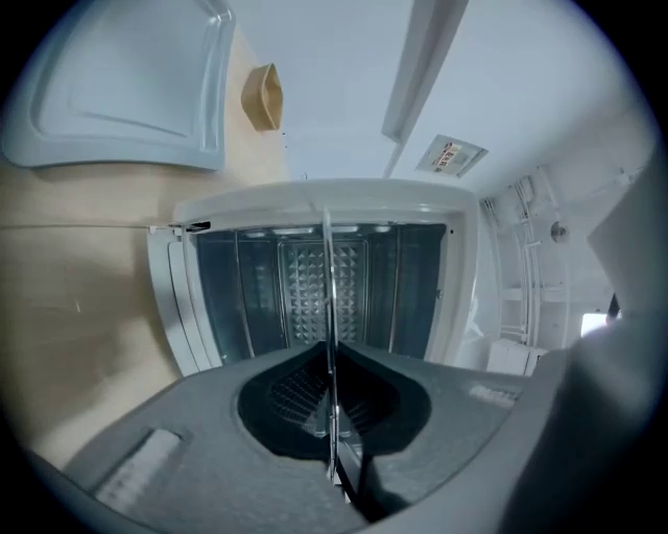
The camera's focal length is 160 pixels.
Range to the surface at <429, 330> in m?
=> about 0.124 metres
Is the surface at <216, 324> nearer to the point the photo was taken from than the surface at <209, 197>? (Y/N)
=> N
In this picture, how far from the camera is the surface at <426, 315> in m?
=> about 0.129 metres
Find the distance between the surface at <426, 315> and the surface at <443, 175>. Measure in m.
=> about 1.806 metres
